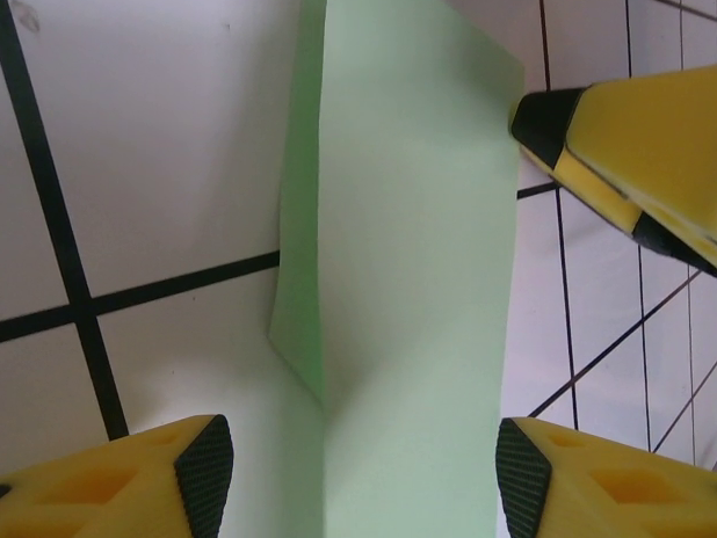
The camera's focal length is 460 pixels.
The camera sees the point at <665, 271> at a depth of 32.0 cm.
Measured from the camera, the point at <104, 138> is 9.4 cm away.
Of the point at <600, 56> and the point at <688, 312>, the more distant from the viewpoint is the point at <688, 312>.
